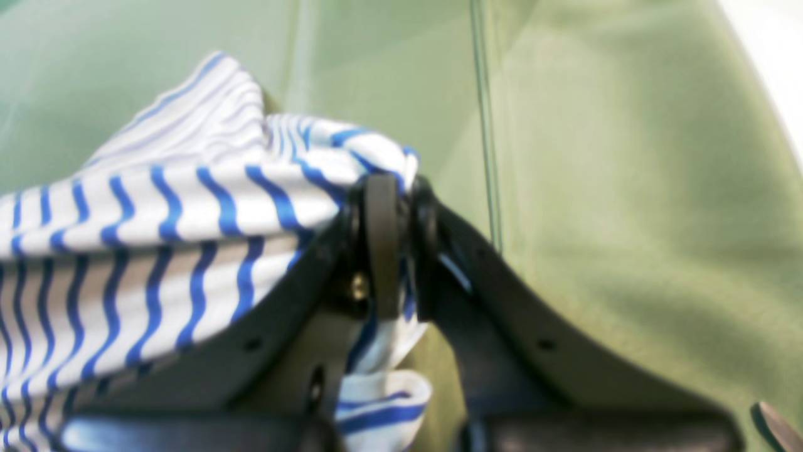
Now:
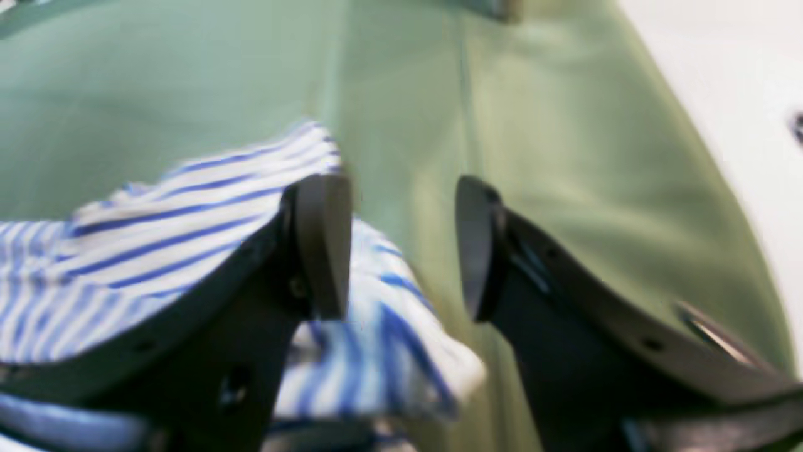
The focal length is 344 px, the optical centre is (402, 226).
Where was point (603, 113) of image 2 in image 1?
[668, 115]
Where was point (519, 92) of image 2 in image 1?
[553, 81]
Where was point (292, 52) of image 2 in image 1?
[254, 20]
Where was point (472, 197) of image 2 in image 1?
on the gripper
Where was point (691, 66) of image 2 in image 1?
[786, 41]
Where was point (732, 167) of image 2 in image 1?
out of view
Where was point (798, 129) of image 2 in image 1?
out of view
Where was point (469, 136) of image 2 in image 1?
[486, 148]
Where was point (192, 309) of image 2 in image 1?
on the gripper
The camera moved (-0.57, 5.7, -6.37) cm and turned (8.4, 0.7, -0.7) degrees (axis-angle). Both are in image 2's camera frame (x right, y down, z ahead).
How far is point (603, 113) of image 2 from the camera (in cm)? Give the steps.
In image 1: (668, 115)
Lens distortion: small
Corrected for the turn = (668, 115) rotated by (-8.4, -0.7, 0.7) degrees = (653, 172)
Disparity in y = 172 − 113 = 59 px
Pixels from centre = 172 − 226 = -54 px
Depth = (focal length × move down − pixels from centre × move ahead) ÷ disparity = (344 × 5.7 − (-54) × (-6.37)) ÷ 59 = (1960.8 − 343.98) ÷ 59 = 1616.82 ÷ 59 = 27.4 cm
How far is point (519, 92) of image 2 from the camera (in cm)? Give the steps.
In image 1: (553, 81)
Lens distortion: small
Corrected for the turn = (553, 81) rotated by (-8.4, -0.7, 0.7) degrees = (542, 140)
Disparity in y = 140 − 92 = 48 px
Pixels from centre = 140 − 226 = -86 px
Depth = (focal length × move down − pixels from centre × move ahead) ÷ disparity = (344 × 5.7 − (-86) × (-6.37)) ÷ 48 = (1960.8 − 547.82) ÷ 48 = 1412.98 ÷ 48 = 29.4 cm
